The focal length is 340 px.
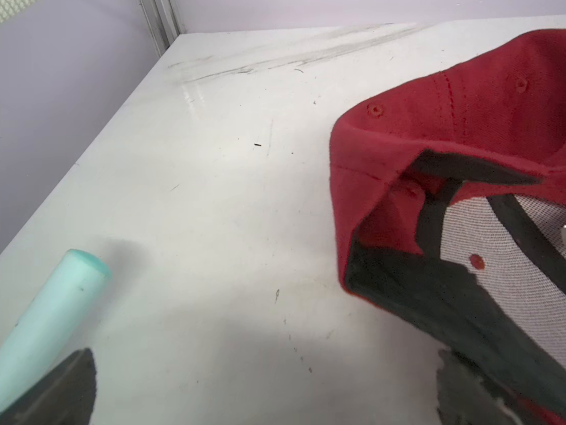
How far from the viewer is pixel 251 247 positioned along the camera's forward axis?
0.211m

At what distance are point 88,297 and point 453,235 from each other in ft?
0.620

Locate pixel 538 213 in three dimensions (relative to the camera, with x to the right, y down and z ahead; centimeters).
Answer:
(13.6, -0.1, 18.9)

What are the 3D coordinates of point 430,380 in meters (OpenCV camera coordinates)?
(0.063, 0.067, 0.157)

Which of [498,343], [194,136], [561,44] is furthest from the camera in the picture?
[194,136]

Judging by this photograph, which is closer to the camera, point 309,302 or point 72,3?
point 309,302

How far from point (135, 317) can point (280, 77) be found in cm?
23.4

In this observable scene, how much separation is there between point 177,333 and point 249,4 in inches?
14.67

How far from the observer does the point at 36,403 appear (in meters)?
0.073

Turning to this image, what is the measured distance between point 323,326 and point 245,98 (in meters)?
0.209

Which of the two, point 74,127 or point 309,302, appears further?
point 74,127

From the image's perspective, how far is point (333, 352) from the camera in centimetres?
16.9

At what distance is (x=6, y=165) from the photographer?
0.264 metres

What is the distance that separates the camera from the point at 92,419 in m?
0.166

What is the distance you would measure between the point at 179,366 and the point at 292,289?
6.7 cm

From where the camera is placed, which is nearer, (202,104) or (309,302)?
(309,302)

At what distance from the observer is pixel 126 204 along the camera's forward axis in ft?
0.810

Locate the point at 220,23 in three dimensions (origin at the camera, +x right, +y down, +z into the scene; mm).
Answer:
(-83, -235, 430)

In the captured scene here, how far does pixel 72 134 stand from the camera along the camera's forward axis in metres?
0.317

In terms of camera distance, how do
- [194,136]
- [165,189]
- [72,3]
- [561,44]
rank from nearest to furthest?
[561,44] < [165,189] < [194,136] < [72,3]

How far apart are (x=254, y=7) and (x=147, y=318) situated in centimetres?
36.6

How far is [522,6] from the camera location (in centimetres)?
34.5

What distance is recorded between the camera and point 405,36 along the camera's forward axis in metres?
0.339
